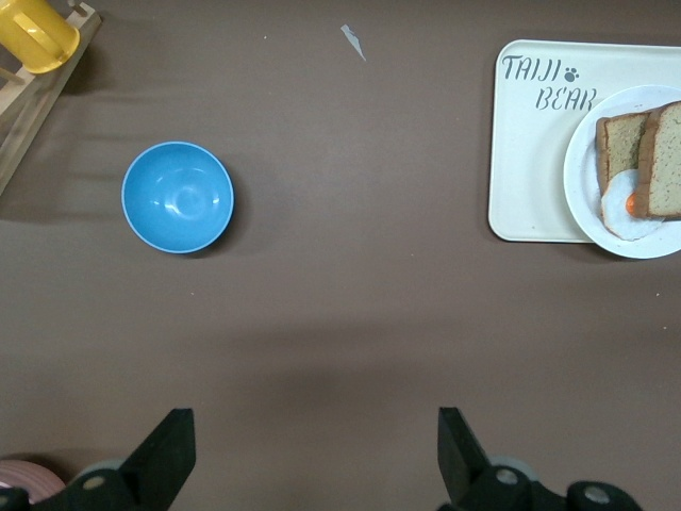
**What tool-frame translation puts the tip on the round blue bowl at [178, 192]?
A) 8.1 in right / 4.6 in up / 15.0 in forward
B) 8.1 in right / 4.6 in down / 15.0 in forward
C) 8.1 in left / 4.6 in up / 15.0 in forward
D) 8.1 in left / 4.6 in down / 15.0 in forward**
C

